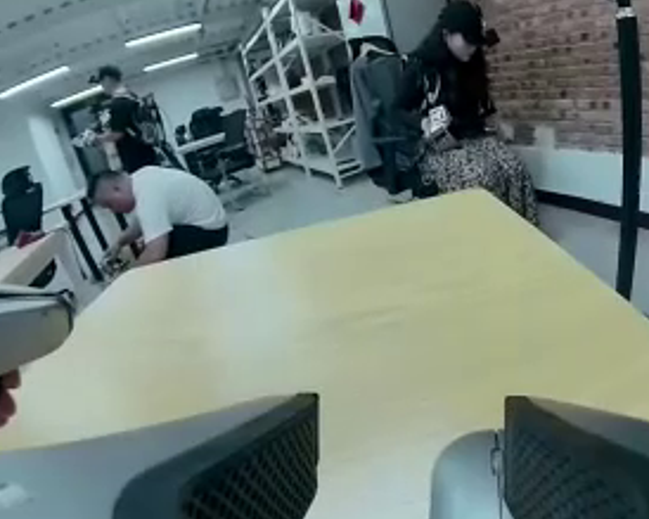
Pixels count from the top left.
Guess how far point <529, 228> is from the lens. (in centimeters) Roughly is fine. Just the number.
34
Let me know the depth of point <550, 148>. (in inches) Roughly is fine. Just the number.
69
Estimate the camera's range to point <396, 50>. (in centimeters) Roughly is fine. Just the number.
167
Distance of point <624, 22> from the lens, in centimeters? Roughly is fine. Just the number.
52
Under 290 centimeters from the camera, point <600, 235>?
Yep.
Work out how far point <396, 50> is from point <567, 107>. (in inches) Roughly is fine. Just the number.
39
